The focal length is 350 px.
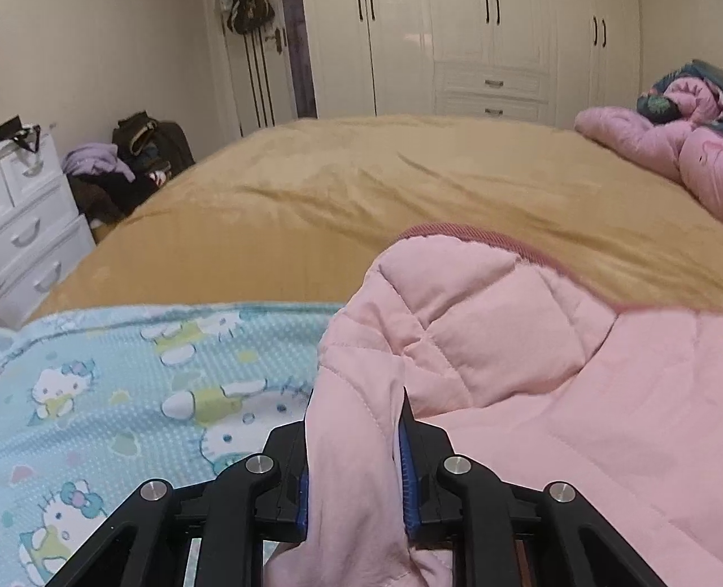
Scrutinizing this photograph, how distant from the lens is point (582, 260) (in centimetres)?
38.4

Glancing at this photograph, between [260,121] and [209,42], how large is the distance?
3.082 feet

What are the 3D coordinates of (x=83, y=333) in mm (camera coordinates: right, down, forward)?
(-333, 42, 317)

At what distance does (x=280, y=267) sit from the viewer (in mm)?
406

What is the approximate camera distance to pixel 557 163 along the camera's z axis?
0.767 meters

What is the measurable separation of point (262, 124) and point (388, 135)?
2.070 metres

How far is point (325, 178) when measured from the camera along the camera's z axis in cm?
66.5

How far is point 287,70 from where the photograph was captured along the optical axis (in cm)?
213.9

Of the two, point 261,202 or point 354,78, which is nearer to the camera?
point 261,202

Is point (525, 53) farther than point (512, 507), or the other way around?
point (525, 53)

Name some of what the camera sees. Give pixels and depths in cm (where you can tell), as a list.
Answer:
- light pink quilted blanket (583, 397)
- mustard-yellow sheet (357, 182): 62.5 cm
- light blue cartoon-cat blanket (103, 402): 24.1 cm

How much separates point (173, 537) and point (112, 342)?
33.9 centimetres

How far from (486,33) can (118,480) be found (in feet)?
8.349

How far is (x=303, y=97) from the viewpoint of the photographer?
2182mm

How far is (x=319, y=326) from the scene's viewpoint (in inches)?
11.68

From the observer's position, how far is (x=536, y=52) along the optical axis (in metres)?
1.674

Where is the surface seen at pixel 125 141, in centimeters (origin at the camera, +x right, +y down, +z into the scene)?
(-125.4, -83.9, 141.9)

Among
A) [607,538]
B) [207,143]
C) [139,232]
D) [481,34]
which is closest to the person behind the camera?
[607,538]
